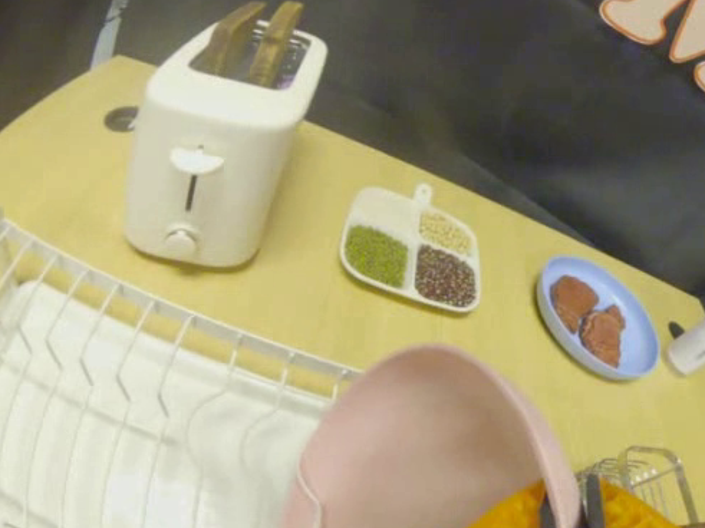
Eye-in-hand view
<question>Give me the depth of the wooden table at (501, 340). [centimetres] No need to be exact.</question>
<answer>Along the camera's viewing axis, the wooden table at (501, 340) is 51 cm out.</answer>
<question>Any idea how far the wooden table at (501, 340) is from the white toaster at (220, 152) (centimetres)? No need to be exact.</question>
<answer>The white toaster at (220, 152) lies at a distance from the wooden table at (501, 340) of about 38 cm.</answer>
<question>For this image, is the camera closer to the white toaster at (220, 152) or not, when compared with the point at (419, 241)? Reply YES or NO.</question>
<answer>YES.</answer>
<question>Compared with the point at (675, 507), is the point at (342, 5) closer to the camera? Reply YES or NO.</question>
<answer>NO.</answer>
<question>i need the depth for the point at (213, 152)
[centimetres] No need to be exact.</question>
<answer>The distance from the camera to the point at (213, 152) is 35 cm.</answer>
<question>So how far away from us is the point at (590, 250) in this picture (centimetres)? No need to be exact.</question>
<answer>In camera coordinates, the point at (590, 250) has a depth of 76 cm.</answer>
<question>How far is it from the point at (675, 507) over to the point at (342, 5) (centimetres)? No need to be exact.</question>
<answer>The point at (675, 507) and the point at (342, 5) are 96 cm apart.</answer>
